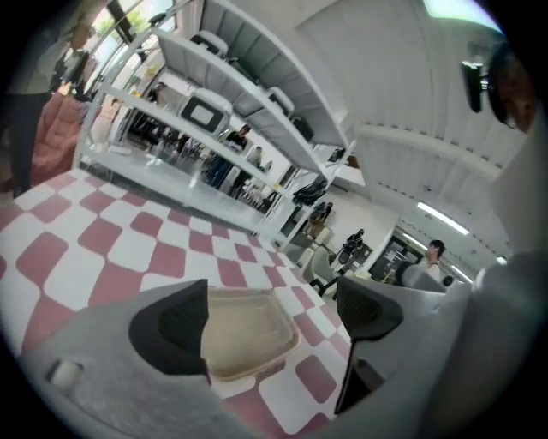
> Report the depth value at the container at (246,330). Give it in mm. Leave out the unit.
184
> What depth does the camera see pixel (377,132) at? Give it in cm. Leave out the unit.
192.2
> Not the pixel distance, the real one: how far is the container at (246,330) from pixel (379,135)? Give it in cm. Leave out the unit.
334.4
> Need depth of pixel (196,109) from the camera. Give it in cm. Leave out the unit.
61.5
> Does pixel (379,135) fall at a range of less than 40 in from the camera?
nope
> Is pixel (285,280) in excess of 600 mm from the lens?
nope
